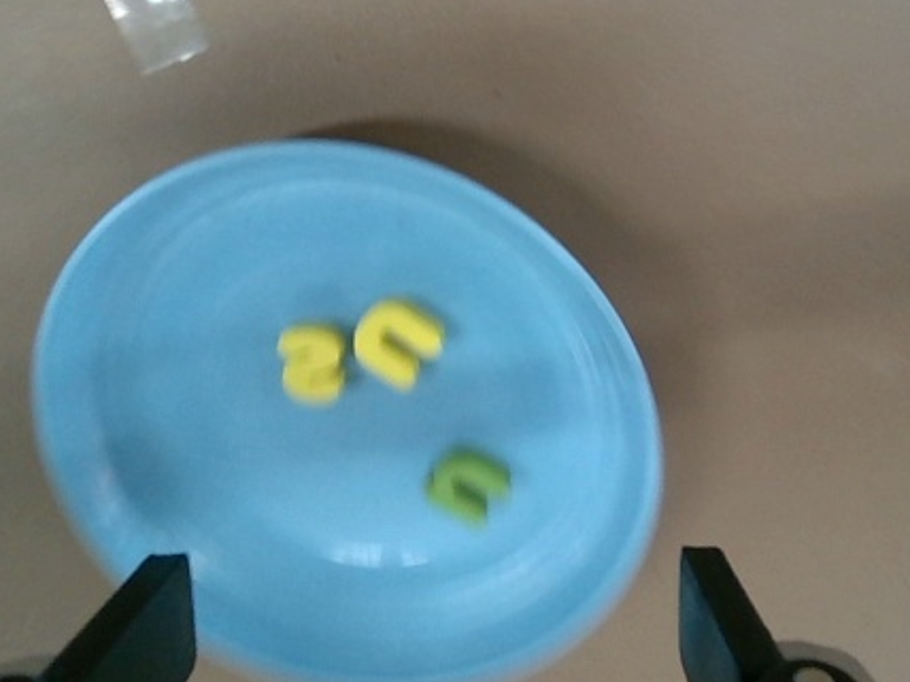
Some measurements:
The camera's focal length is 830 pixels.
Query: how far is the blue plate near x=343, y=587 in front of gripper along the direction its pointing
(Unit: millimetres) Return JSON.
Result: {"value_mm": 123}
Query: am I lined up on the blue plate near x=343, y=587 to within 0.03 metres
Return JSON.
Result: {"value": false}
